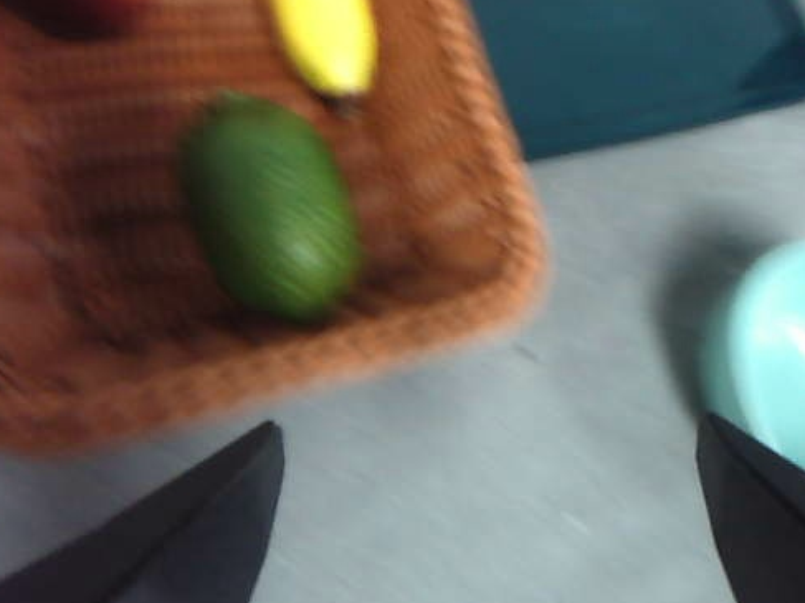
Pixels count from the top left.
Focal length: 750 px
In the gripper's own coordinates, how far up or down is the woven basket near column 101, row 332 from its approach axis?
2 in down
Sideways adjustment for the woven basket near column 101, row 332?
6 in to the left
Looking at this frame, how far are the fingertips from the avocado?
6 in
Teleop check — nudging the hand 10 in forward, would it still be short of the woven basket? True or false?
false
